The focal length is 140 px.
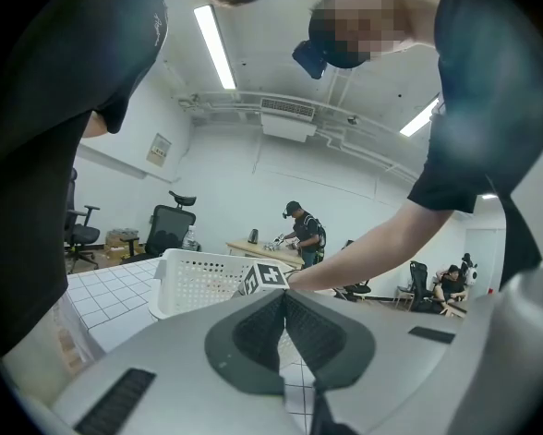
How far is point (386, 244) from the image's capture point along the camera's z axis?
218mm

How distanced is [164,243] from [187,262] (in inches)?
55.28

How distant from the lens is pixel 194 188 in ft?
9.322

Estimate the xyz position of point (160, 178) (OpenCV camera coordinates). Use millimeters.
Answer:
(-2341, -829, 2482)

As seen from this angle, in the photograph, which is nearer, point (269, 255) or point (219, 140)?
point (269, 255)

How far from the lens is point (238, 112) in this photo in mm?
2514

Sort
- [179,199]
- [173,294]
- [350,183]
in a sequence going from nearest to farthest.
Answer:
[173,294], [179,199], [350,183]

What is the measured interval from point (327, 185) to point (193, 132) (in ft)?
11.162

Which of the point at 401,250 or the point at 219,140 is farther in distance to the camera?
the point at 219,140

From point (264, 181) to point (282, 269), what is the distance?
247.4 centimetres

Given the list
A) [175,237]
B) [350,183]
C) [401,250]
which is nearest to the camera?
[401,250]

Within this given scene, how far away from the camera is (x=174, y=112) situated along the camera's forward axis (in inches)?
85.72

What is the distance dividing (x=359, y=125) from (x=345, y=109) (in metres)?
0.413

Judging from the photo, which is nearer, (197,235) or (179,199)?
(179,199)

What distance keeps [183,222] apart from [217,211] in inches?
52.47

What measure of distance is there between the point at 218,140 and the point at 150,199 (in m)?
1.925

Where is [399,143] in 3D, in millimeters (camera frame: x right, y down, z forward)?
(2674, -1613, 2097)

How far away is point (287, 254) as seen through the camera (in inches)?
76.80

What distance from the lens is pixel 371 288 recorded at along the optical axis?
2449mm

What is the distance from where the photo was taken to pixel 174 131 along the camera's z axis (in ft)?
7.834

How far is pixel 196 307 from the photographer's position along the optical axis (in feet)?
1.077

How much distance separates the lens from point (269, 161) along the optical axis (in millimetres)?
2772

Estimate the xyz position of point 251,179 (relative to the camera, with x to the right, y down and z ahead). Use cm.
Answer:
(-40.4, -76.7, 276.9)
